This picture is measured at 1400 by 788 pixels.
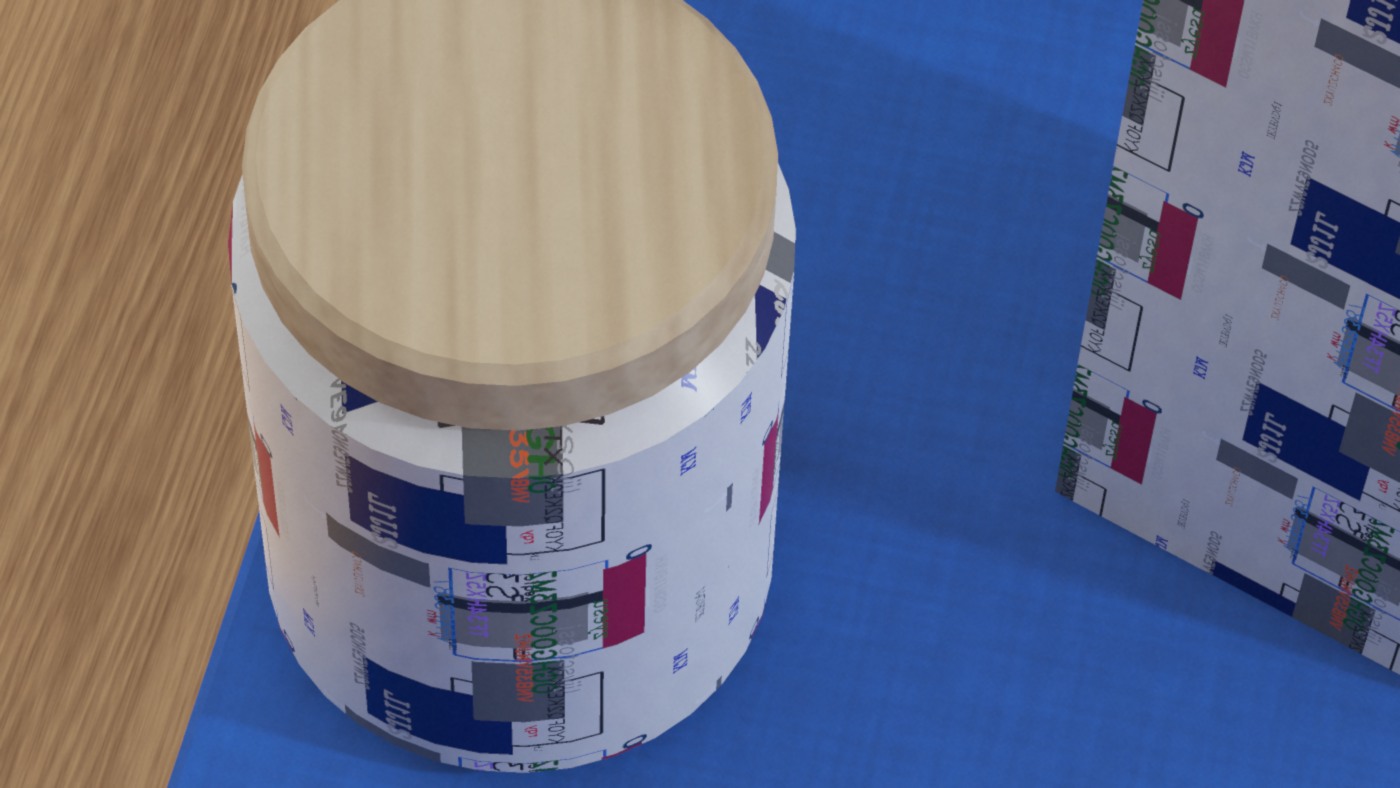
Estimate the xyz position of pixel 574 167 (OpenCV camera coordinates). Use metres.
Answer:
(-0.017, -0.030, 0.574)

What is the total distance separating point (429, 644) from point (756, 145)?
0.298 ft

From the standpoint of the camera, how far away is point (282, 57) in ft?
1.919

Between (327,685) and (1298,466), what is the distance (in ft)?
0.489

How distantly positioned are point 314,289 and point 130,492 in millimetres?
973

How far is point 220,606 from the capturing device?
1.498m

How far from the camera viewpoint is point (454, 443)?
1.872 ft

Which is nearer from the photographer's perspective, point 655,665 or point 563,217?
point 563,217

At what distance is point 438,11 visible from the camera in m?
0.588

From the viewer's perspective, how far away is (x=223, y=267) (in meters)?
1.575

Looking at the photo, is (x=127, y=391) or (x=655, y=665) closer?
(x=655, y=665)

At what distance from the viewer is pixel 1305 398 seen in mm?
620

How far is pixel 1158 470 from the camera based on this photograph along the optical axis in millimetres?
656

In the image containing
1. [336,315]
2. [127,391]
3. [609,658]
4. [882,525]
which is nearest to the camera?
[336,315]

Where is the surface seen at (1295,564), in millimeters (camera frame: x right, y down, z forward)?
(91, 26, 654)

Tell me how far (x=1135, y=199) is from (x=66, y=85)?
1.060 m

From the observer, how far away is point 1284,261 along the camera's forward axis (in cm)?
59.7

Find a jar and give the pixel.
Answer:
(514, 367)
